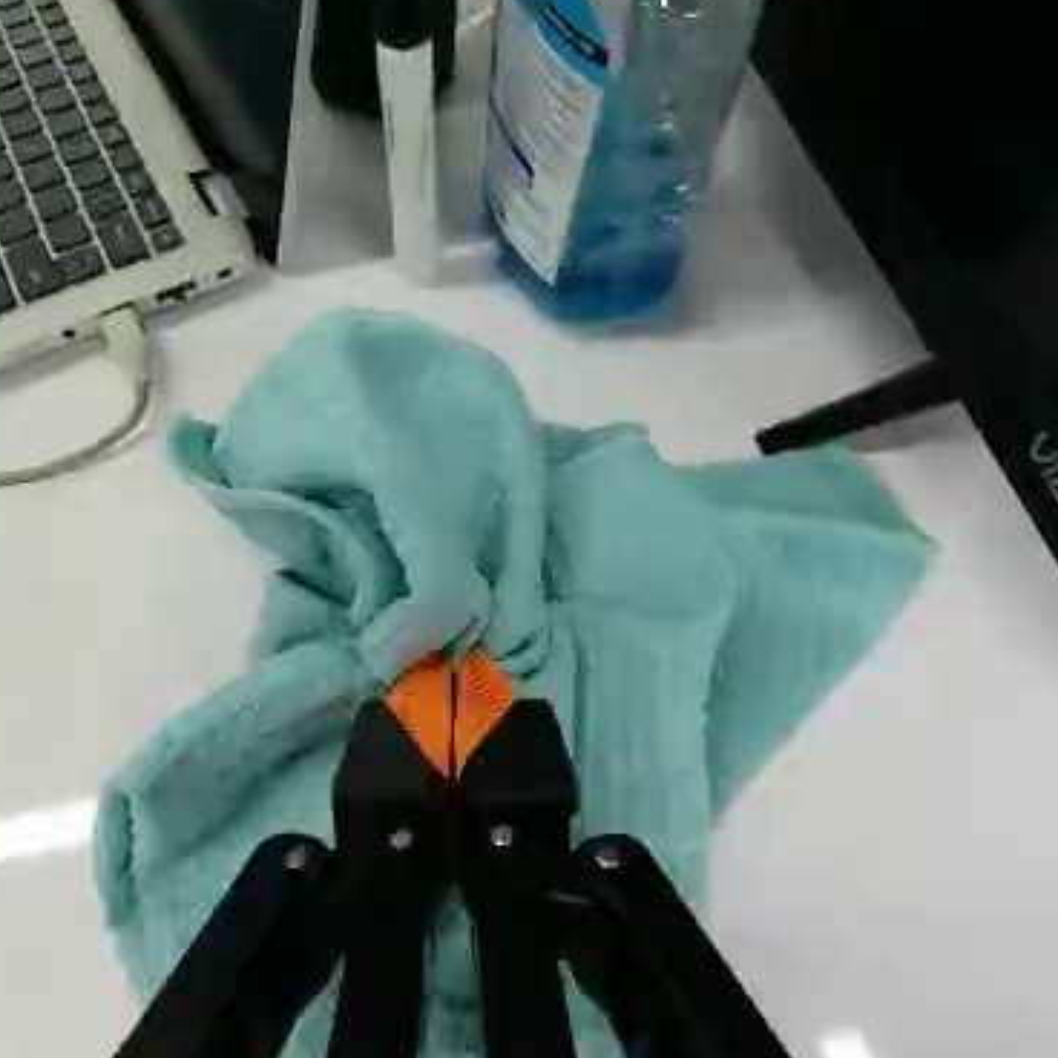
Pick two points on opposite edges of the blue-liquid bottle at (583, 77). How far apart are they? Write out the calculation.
True span ≈ 7.7 cm
Edge pixels: (494, 72), (738, 88)
Span in pixels = √((738 - 494)² + (88 - 72)²) = 245 px
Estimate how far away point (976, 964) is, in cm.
18.7
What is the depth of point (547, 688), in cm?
18.7
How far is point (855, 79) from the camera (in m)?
0.229
